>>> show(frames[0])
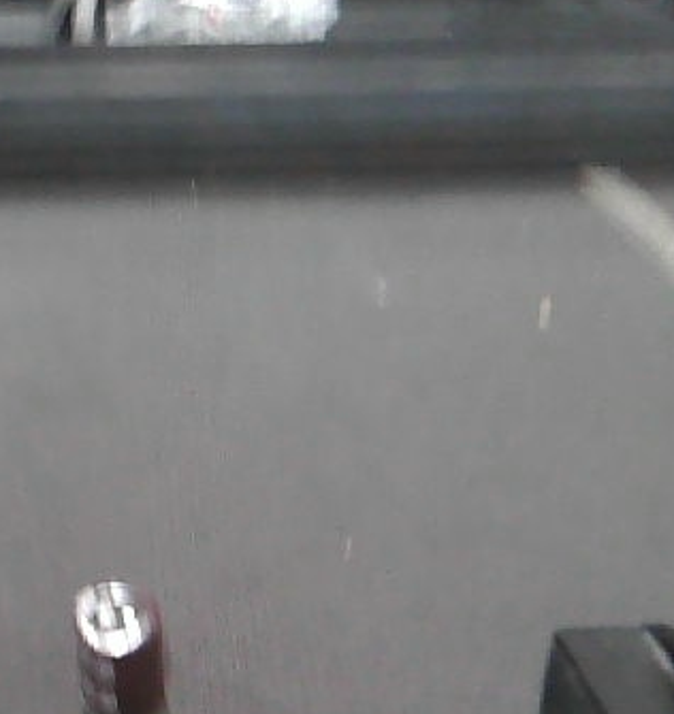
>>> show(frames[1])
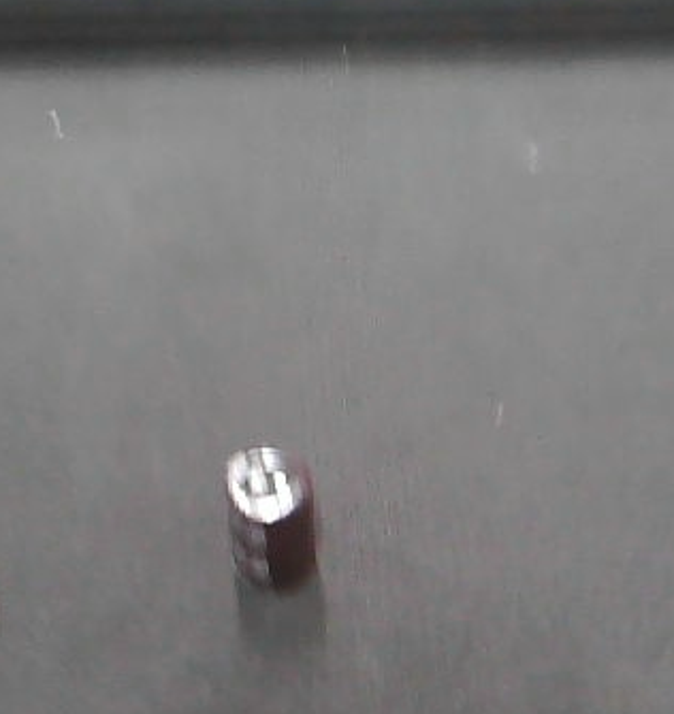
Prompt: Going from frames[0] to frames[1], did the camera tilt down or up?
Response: down

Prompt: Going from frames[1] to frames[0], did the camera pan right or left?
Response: right

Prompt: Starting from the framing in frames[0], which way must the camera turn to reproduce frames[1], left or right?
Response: left

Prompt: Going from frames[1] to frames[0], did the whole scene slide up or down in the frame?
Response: down

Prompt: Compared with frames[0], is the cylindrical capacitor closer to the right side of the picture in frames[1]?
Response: yes

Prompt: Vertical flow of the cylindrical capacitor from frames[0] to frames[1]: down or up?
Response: up

